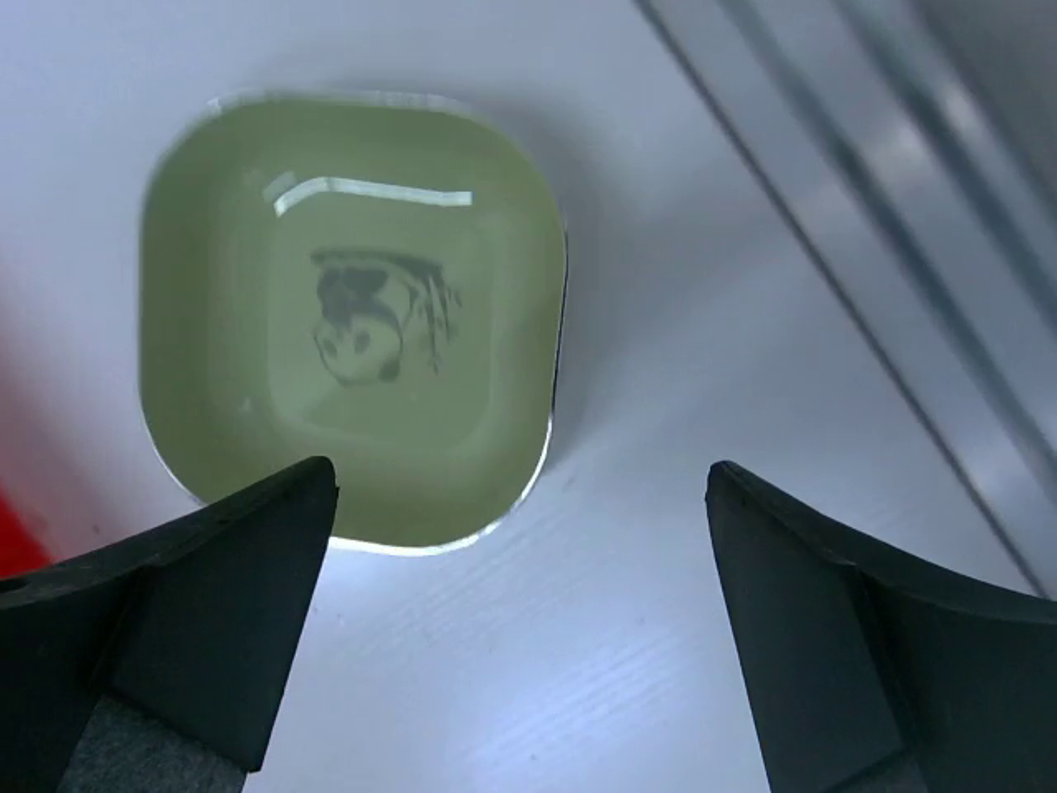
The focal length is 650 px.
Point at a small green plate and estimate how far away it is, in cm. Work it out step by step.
Position in the image: (354, 260)
Endpoints: (337, 536), (362, 102)
Span in pixels = sqrt((362 - 337)**2 + (536 - 102)**2) = 435 px
True span ~ 14.8 cm
Distance from the camera = focal length * true span / span in pixels = 650 * 14.8 / 435 = 22.1 cm
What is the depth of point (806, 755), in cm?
9.3
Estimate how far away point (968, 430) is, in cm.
22.4
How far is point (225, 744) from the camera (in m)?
0.099
